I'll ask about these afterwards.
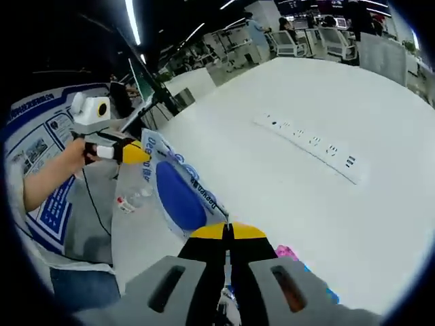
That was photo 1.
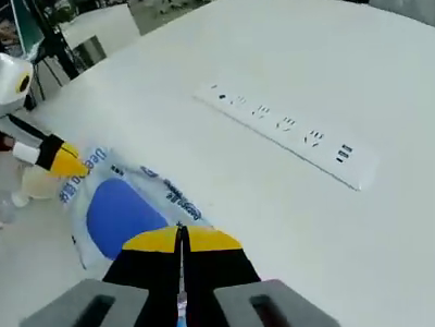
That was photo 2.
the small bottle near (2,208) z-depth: 249 millimeters
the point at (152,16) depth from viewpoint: 3665 millimeters
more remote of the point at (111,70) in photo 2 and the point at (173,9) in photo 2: the point at (173,9) in photo 2
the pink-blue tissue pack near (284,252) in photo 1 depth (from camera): 134 millimeters
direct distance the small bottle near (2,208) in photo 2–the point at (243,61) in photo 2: 507 millimeters
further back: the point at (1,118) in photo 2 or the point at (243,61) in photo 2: the point at (243,61) in photo 2
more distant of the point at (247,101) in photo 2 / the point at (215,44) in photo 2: the point at (215,44) in photo 2
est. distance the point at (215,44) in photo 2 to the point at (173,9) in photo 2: 4383 millimeters
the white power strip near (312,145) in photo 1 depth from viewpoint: 236 millimeters
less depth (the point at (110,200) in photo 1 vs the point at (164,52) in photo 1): the point at (110,200) in photo 1
